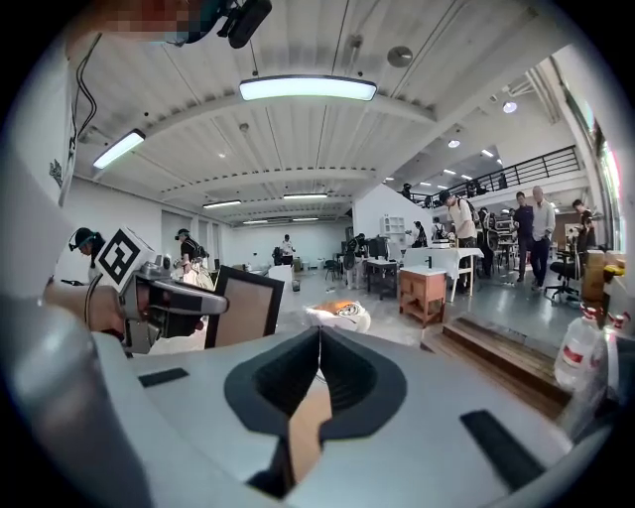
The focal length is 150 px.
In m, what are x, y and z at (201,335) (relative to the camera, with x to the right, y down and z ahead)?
(-1.828, 1.254, 1.809)

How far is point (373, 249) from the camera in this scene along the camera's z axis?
4.54 metres

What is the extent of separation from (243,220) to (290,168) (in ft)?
10.81

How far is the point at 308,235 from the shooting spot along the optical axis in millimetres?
5718

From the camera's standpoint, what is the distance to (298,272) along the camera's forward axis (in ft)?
18.60

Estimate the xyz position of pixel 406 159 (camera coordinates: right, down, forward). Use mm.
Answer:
(1562, -1735, 2227)

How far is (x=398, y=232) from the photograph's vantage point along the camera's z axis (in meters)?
5.58

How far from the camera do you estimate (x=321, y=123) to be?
1763 mm

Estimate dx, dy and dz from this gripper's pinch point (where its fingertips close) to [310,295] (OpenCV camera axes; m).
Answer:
(-0.244, 0.980, 3.675)

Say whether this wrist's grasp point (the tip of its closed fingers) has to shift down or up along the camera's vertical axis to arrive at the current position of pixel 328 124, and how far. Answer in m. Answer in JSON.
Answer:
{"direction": "up", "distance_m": 1.950}

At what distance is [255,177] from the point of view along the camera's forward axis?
303.9 cm

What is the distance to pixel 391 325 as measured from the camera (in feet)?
6.42

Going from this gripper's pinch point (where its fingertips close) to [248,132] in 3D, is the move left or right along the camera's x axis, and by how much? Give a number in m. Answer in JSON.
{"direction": "left", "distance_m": 1.066}

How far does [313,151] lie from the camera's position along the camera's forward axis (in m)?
2.47

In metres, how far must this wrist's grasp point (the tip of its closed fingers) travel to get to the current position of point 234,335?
0.18

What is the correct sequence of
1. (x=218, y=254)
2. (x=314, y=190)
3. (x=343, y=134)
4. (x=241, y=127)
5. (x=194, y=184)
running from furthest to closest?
(x=218, y=254)
(x=314, y=190)
(x=194, y=184)
(x=343, y=134)
(x=241, y=127)

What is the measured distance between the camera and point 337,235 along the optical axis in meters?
5.82

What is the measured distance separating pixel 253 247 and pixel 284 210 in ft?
6.03

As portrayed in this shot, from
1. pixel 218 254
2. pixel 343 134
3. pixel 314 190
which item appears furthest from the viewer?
pixel 218 254

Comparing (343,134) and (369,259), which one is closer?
(343,134)

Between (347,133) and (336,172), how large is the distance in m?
1.19

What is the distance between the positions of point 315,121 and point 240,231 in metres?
4.96

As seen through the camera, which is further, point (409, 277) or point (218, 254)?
point (218, 254)

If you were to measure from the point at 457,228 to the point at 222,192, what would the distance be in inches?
217.81

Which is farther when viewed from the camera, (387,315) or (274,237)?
(274,237)

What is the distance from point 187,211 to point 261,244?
3043 mm

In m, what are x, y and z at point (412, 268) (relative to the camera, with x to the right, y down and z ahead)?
(1.466, 0.211, 2.163)
